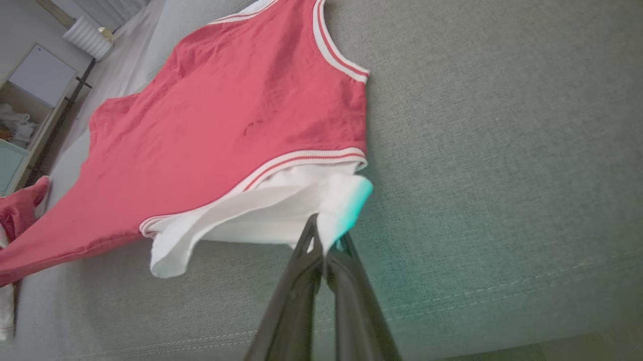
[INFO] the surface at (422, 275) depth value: 5.9 in.
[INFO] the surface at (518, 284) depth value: 5.2 in.
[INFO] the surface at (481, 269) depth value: 5.5 in.
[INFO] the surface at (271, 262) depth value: 7.5 in.
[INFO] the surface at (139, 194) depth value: 10.2 in.
